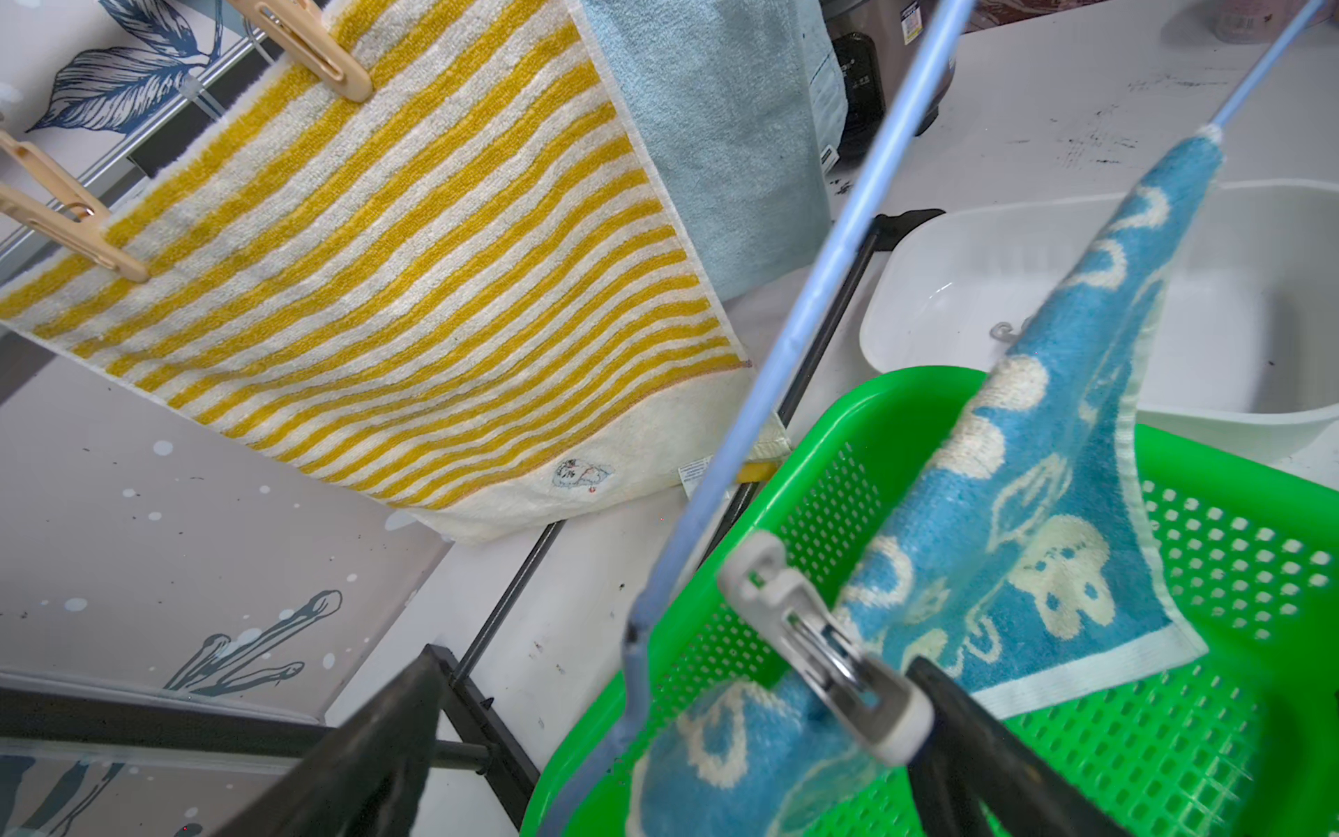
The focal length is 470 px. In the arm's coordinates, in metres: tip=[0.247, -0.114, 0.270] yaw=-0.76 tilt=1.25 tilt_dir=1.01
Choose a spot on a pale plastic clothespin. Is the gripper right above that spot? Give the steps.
Pale plastic clothespin: at (876, 702)
Where the gripper would land: (706, 694)
Gap right in the picture ≈ 0.038 m
Gap up in the picture ≈ -0.007 m
Picture right, in the arm's axes = (cos(yaw), sin(yaw)) = (cos(-0.76), sin(-0.76)) = (0.725, -0.689)
Picture up, in the arm's axes = (-sin(yaw), cos(yaw)) = (0.689, 0.725)
Move = gap right * picture right + gap up * picture up = 0.038 * (0.725, -0.689) + (-0.007) * (0.689, 0.725) = (0.023, -0.031) m
New position = tip + move = (0.247, -0.114) + (0.023, -0.031) = (0.270, -0.145) m
Length of the move = sqrt(0.023^2 + (-0.031)^2) = 0.039 m
Lined up (within 0.02 m)? 0.039 >= 0.02, so no
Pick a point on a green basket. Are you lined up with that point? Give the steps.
Green basket: at (1201, 748)
Where the gripper would land: (706, 694)
Gap right in the picture ≈ 0.135 m
Gap up in the picture ≈ 0.009 m (as if seen from straight overhead; perspective puts the point's pixel below the landing spot)
Picture right, in the arm's axes = (cos(yaw), sin(yaw)) = (cos(-0.76), sin(-0.76)) = (0.725, -0.689)
Picture up, in the arm's axes = (-sin(yaw), cos(yaw)) = (0.689, 0.725)
Move = gap right * picture right + gap up * picture up = 0.135 * (0.725, -0.689) + 0.009 * (0.689, 0.725) = (0.104, -0.086) m
New position = tip + move = (0.247, -0.114) + (0.104, -0.086) = (0.351, -0.200) m
Length of the move = sqrt(0.104^2 + (-0.086)^2) = 0.135 m
Lined up (within 0.02 m)? 0.135 >= 0.02, so no
